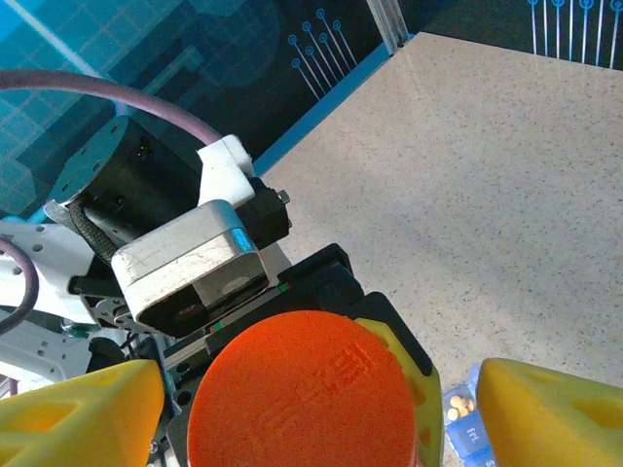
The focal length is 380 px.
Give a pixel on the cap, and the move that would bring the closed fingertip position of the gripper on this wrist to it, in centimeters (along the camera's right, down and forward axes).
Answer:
(303,399), offset (-0.3, -0.2, -1.6)

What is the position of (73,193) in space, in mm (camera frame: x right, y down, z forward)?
(-115, -21, 181)

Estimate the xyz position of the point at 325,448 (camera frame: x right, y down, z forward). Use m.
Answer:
(0.002, 0.040, 0.072)

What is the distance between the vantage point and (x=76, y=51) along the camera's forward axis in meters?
0.574

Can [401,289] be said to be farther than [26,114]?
No

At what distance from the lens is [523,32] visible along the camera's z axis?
22.07 inches

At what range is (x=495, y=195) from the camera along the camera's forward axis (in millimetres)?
477

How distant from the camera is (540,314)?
1.247 ft

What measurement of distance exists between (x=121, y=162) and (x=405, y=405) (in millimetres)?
165

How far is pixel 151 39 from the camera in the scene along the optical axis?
0.613m

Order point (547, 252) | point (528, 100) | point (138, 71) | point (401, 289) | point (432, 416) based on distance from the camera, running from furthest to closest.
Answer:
point (138, 71) → point (528, 100) → point (401, 289) → point (547, 252) → point (432, 416)

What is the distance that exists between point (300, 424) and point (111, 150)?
0.525ft

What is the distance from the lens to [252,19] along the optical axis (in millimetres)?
673

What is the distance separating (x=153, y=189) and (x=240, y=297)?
0.086m

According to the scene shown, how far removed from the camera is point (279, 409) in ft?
0.250

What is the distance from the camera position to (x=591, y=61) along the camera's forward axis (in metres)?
0.505

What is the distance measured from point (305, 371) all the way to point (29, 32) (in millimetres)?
688

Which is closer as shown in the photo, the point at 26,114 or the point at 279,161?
the point at 26,114
